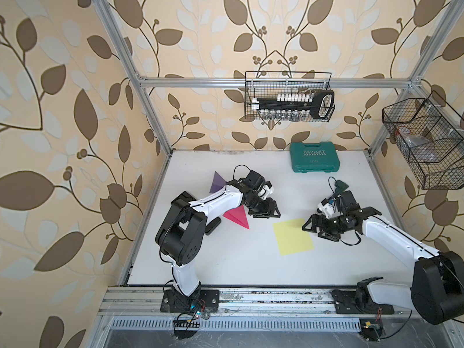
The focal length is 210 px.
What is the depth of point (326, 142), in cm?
121.9
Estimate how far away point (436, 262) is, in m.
0.45
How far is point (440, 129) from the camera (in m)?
0.76
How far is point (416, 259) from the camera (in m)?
0.45
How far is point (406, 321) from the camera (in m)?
0.69
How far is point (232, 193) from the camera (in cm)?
62.4
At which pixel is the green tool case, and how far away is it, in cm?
(314, 156), 113.8 cm
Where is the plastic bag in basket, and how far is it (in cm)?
(421, 148), 71.1 cm
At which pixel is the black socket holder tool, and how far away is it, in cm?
(317, 104), 85.5 cm
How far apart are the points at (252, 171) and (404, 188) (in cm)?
75.5
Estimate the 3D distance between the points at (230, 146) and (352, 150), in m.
0.72
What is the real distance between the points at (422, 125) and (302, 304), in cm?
82.5
